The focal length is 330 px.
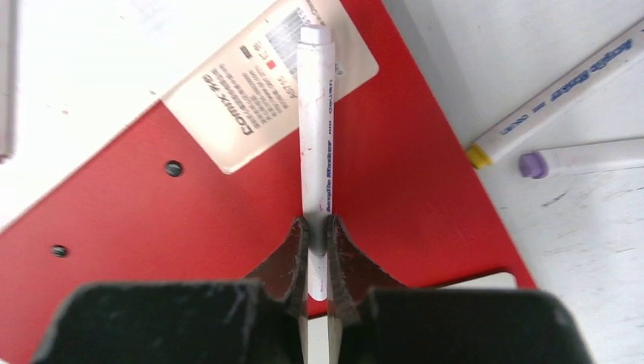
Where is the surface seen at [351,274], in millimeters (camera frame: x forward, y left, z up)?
(82, -7, -23)

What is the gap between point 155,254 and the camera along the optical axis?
0.169 metres

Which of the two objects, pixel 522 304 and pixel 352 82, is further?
pixel 352 82

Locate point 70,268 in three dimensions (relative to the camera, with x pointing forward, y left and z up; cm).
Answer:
(17.6, 13.7, -4.6)

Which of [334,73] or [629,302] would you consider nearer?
[334,73]

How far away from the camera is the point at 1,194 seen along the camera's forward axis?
18.2cm

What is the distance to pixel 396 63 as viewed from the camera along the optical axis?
0.125 m

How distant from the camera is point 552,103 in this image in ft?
0.442

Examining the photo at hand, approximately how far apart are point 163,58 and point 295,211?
0.302 feet

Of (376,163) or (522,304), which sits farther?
(376,163)

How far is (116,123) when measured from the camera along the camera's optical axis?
6.36 inches

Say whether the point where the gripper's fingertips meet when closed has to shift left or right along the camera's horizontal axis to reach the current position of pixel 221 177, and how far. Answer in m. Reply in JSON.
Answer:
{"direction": "left", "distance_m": 0.044}

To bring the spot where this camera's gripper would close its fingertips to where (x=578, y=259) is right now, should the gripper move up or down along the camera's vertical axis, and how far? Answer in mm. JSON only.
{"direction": "down", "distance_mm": 21}

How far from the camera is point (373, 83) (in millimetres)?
128

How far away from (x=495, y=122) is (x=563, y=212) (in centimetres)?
6.0

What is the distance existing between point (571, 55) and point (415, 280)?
0.122 m

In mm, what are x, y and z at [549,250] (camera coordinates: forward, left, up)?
(169, -118, -34)

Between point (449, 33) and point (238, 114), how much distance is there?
9.4cm

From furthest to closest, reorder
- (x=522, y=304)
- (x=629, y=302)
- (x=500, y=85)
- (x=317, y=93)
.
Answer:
1. (x=629, y=302)
2. (x=500, y=85)
3. (x=317, y=93)
4. (x=522, y=304)

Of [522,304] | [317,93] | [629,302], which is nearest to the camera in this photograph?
[522,304]

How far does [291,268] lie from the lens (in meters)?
0.087

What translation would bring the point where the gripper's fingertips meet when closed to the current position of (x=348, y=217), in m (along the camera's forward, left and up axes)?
(0.004, -0.013, 0.003)

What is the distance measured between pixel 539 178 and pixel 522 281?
0.056 m

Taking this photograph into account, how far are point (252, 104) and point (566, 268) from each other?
180mm

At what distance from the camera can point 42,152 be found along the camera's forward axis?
17.0 centimetres

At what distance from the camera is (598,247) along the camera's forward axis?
0.166m

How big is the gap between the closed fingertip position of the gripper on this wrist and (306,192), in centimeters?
2.2
